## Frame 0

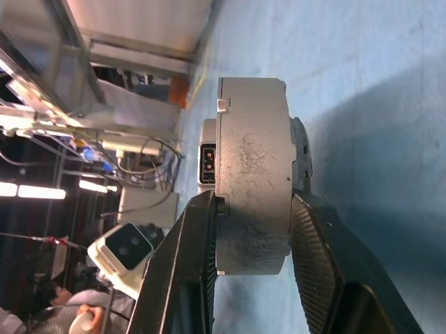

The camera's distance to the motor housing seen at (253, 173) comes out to 9 cm.
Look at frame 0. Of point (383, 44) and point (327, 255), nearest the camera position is point (327, 255).
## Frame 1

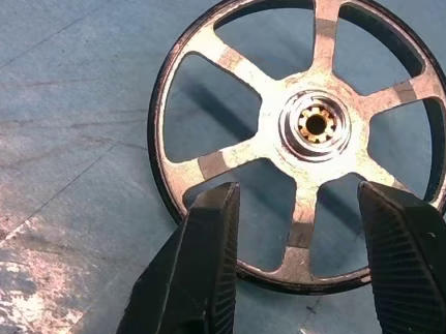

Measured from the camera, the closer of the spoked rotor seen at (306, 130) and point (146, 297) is point (146, 297).
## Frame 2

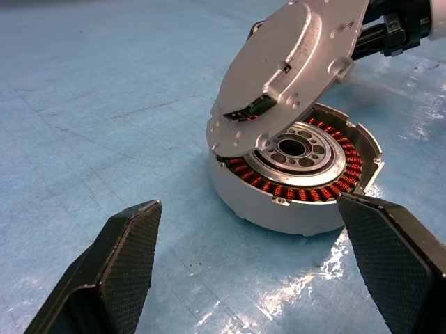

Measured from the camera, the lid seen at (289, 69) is 10 cm away.
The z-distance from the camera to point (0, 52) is 26 cm.
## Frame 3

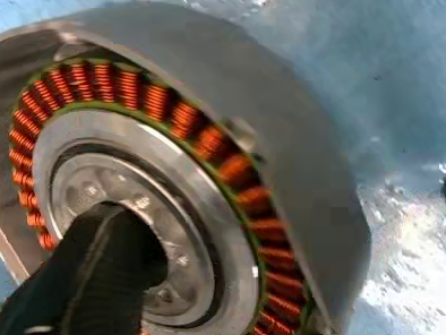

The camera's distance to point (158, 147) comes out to 8 cm.
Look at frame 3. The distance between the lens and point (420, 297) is 12 cm.
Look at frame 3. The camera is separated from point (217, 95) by 8 cm.
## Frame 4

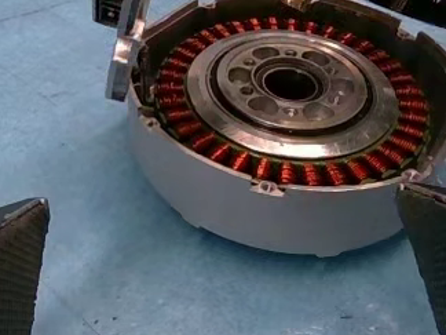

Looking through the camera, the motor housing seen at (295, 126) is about 14 cm away.
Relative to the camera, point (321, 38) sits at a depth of 17 cm.
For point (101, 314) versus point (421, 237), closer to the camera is point (421, 237).
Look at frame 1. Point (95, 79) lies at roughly 13 cm from the camera.
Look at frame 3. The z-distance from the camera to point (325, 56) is 10 cm.
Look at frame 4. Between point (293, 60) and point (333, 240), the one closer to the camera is point (333, 240).
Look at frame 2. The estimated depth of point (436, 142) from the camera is 21 cm.
